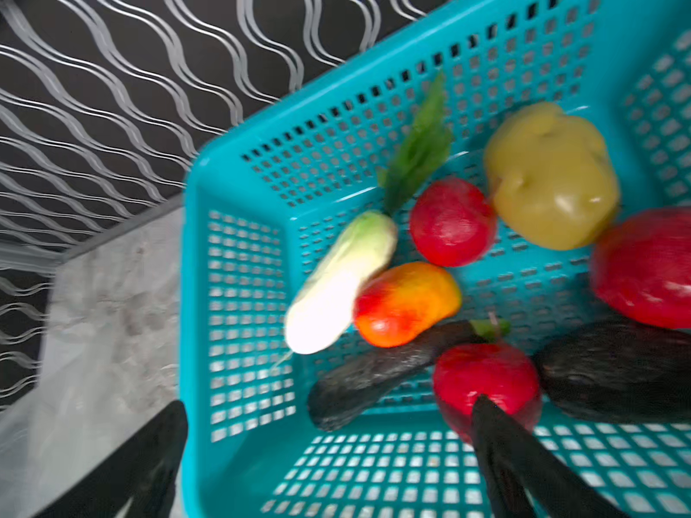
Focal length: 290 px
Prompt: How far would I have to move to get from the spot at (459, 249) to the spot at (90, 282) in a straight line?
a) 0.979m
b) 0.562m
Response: b)

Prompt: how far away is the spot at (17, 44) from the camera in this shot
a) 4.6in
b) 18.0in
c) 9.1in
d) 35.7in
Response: c)

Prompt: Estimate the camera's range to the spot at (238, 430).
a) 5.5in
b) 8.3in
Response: b)

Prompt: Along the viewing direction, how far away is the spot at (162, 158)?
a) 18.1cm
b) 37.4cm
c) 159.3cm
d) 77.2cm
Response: b)

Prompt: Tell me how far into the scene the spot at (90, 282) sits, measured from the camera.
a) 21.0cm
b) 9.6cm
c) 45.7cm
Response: c)

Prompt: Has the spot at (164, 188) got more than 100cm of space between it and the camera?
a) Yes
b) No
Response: b)

